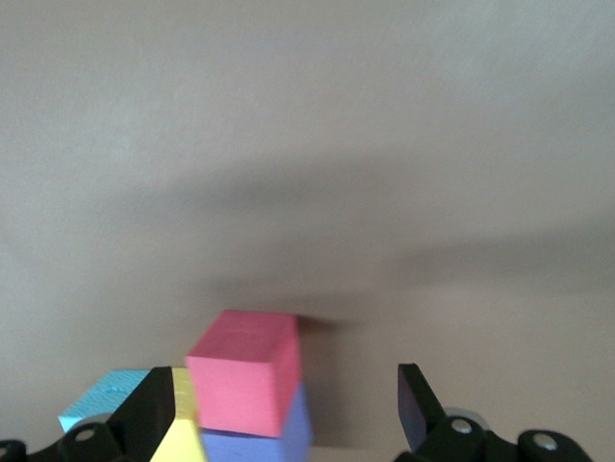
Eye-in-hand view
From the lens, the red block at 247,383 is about 23.8 centimetres away.
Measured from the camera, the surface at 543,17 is 19.6 centimetres away.
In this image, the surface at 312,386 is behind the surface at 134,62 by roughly 4.8 centimetres.
